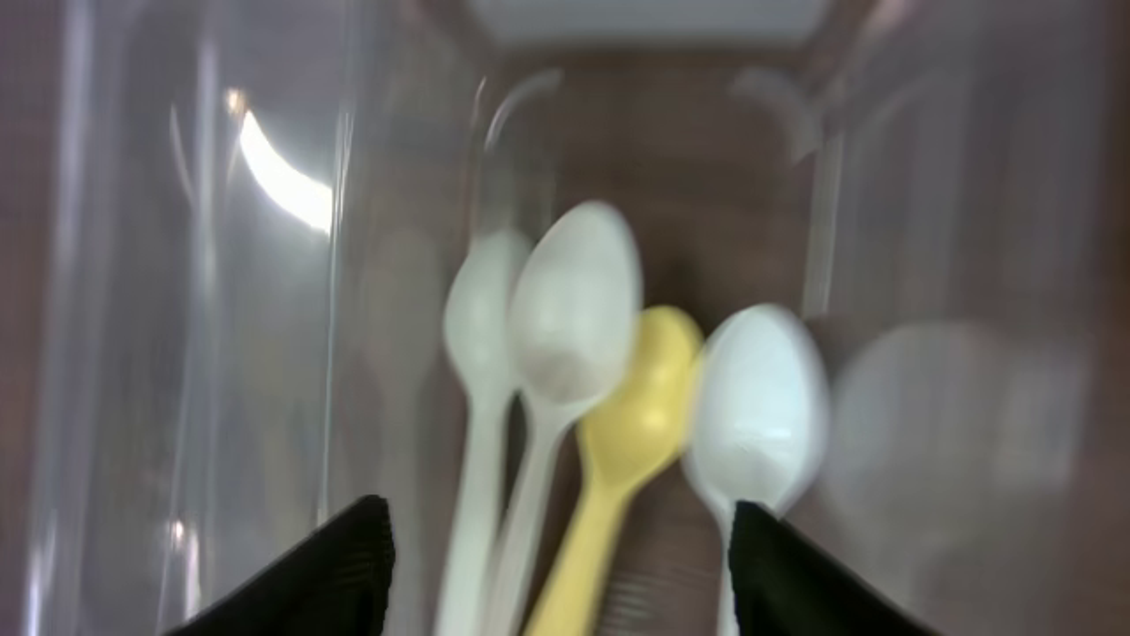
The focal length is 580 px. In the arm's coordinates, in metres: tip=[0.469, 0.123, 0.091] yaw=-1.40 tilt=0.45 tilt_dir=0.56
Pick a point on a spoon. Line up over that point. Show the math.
Spoon: at (632, 431)
Spot straight below the gripper: (604, 434)
Offset right in the picture ≈ 0.007 m
Offset up in the picture ≈ 0.001 m
Picture right, in the arm's axes = (cos(yaw), sin(yaw)) = (cos(-1.40), sin(-1.40)) = (0.170, -0.985)
Picture up, in the arm's axes = (-sin(yaw), cos(yaw)) = (0.985, 0.170)
Move = offset right × picture right + offset up × picture up = 0.007 × (0.170, -0.985) + 0.001 × (0.985, 0.170) = (0.002, -0.007) m
Target = tip + move = (0.469, 0.123) + (0.002, -0.007) = (0.471, 0.116) m
Length of the move = √(0.002² + (-0.007)²) = 0.007 m
Lined up before the move (within 0.02 m)? 0.007 < 0.02, so yes
